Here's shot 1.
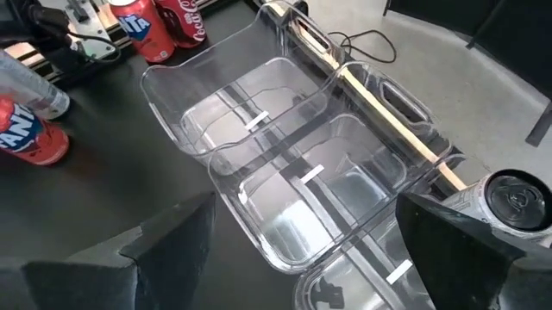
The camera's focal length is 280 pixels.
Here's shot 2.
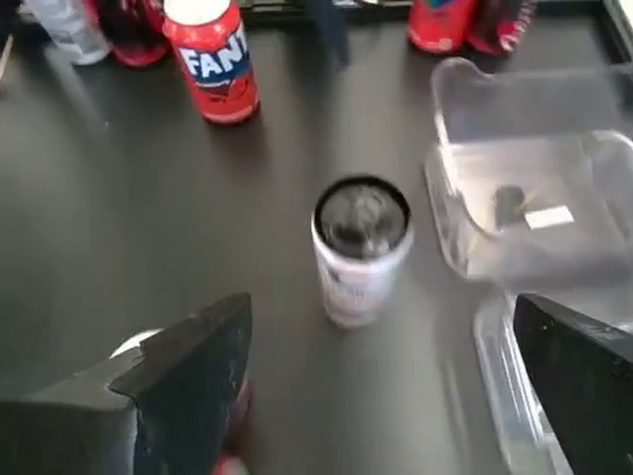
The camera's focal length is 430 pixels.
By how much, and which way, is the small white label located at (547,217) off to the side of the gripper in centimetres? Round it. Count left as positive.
-19
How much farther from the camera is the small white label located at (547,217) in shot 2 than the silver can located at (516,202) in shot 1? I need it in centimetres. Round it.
18
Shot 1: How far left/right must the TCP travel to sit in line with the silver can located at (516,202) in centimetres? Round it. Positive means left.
-19
